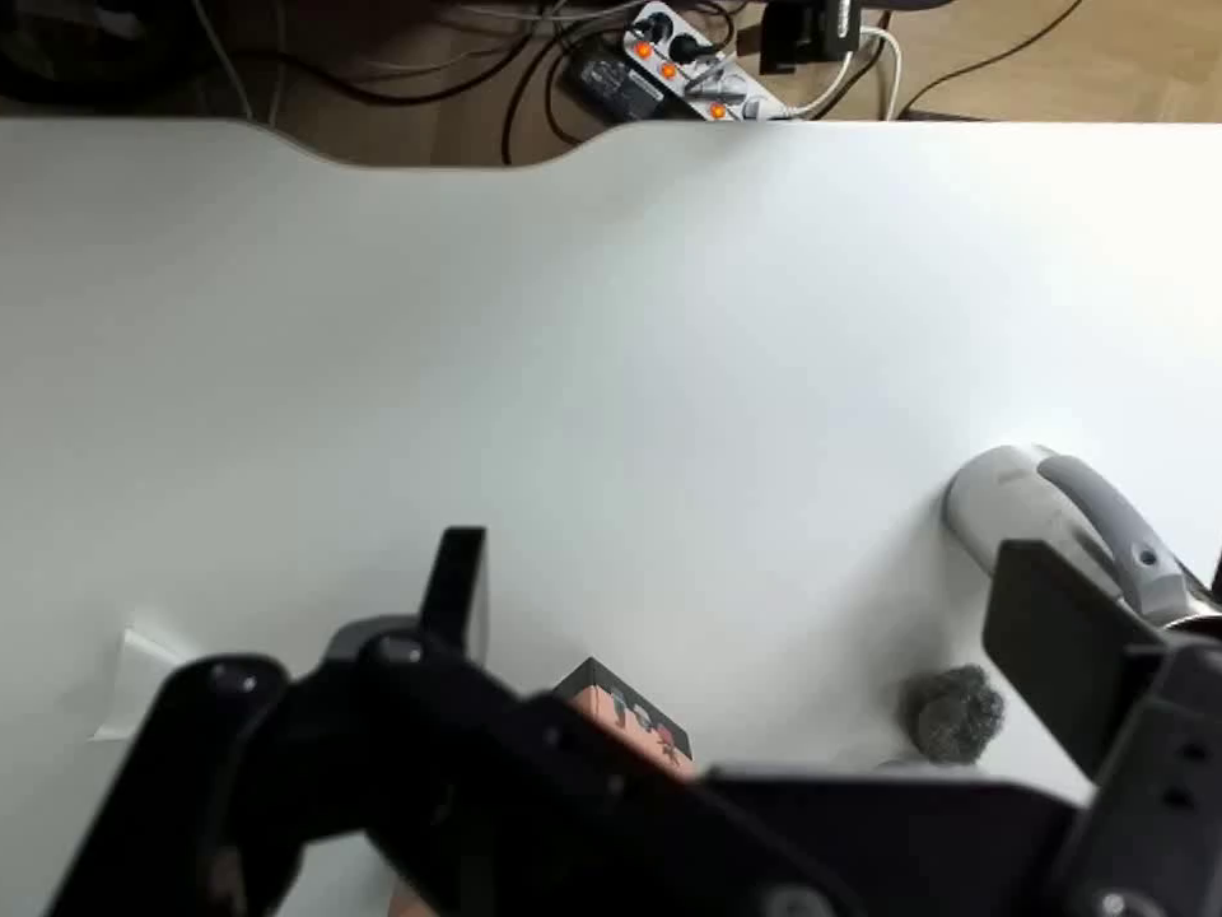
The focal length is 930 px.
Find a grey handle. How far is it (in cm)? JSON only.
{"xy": [1148, 564], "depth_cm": 50.8}
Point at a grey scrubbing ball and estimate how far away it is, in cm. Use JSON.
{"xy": [950, 698], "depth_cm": 76.2}
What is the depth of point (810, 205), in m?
0.638
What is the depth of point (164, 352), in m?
0.670
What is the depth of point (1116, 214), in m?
0.644
